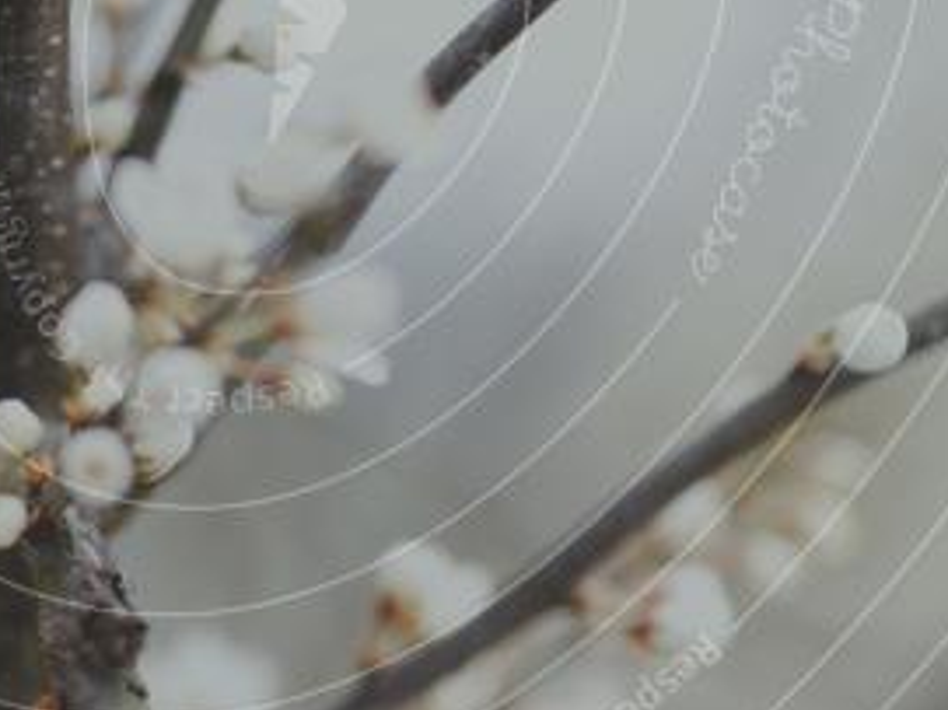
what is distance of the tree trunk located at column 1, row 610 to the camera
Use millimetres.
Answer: Roughly 636 mm from the viewpoint.
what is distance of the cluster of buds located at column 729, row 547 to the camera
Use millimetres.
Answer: Roughly 654 mm from the viewpoint.
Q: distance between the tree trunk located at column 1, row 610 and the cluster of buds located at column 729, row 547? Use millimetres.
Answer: Looks like 151 mm.
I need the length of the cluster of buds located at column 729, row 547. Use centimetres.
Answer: Around 6.5 cm, longest side.
